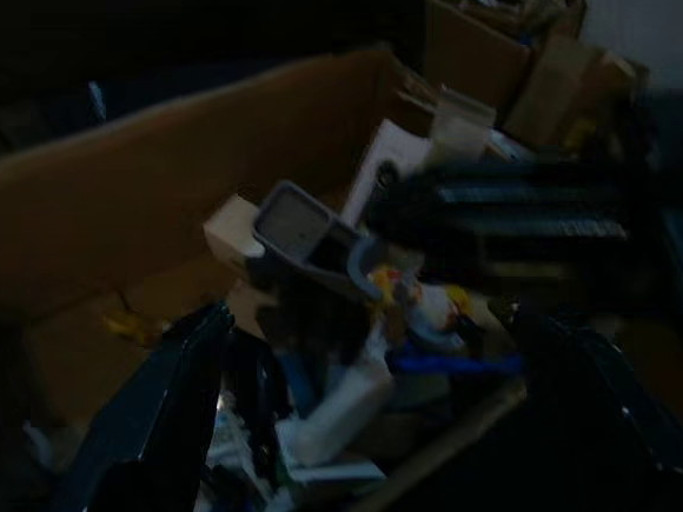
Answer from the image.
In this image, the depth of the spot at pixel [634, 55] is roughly 1011mm.
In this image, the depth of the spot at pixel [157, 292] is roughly 461mm.
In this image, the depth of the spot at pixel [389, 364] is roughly 327mm.
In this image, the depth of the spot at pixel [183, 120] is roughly 362mm.
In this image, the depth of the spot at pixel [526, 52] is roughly 953mm.
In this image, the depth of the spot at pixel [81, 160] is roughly 337mm.
